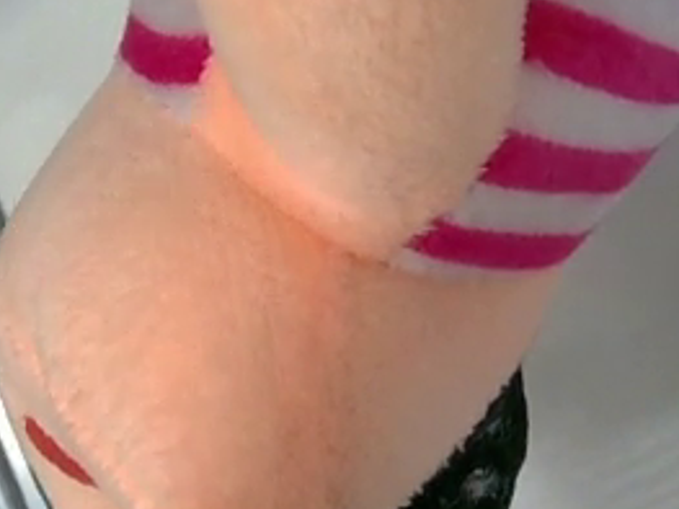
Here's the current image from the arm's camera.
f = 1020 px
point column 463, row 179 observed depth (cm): 9
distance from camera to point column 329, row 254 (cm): 10
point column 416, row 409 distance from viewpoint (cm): 10
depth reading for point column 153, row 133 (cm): 11
